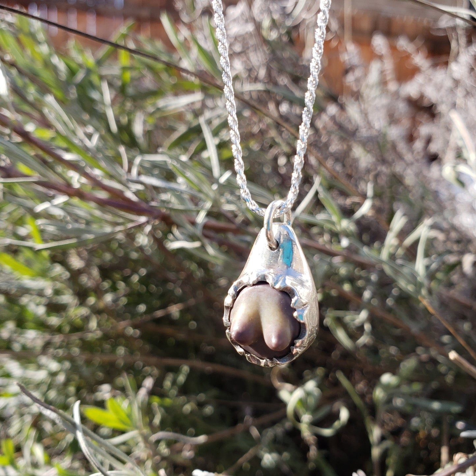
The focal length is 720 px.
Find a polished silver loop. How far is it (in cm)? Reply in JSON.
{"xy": [270, 219], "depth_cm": 14.2}
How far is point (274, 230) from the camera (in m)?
0.145
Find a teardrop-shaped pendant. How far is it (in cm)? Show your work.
Pixel: (271, 307)
Endpoints: (266, 366), (282, 202)
Size in the image = sqrt((282 - 266)^2 + (366 - 202)^2) = 165 px
True size: about 3.2 cm
Distance = focal length * true size / size in the image = 720 * 3.2 / 165 = 14.0 cm
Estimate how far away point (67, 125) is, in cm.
20.4
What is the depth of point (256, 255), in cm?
14.5
